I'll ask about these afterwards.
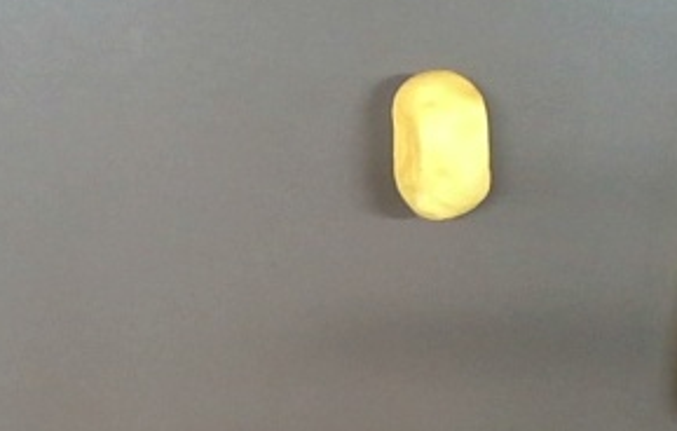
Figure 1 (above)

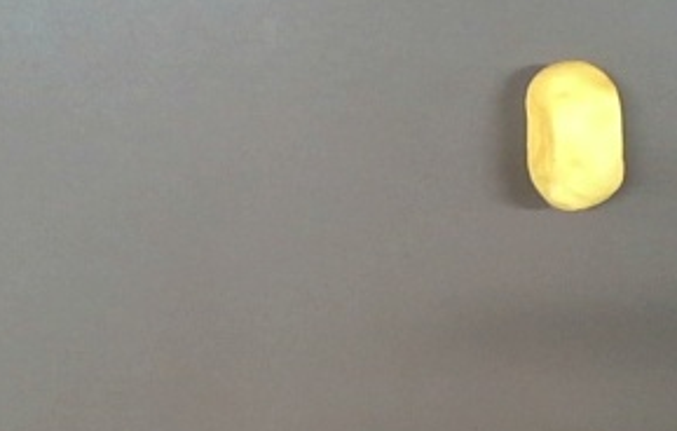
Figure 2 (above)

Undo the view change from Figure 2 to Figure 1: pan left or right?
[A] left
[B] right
A
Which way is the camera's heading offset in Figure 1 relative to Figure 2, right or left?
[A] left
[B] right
B
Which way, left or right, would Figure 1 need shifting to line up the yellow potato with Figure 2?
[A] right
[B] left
A
